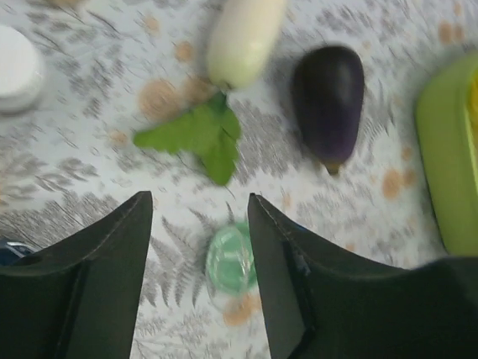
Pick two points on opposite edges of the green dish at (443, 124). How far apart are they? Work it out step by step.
Actual span ≈ 28.7 cm
Opposite edges: (446, 68), (446, 248)
Span in the image = 248 − 68 = 180 px
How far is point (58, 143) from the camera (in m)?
0.269
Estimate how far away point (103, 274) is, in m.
0.078
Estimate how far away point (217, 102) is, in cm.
29.8
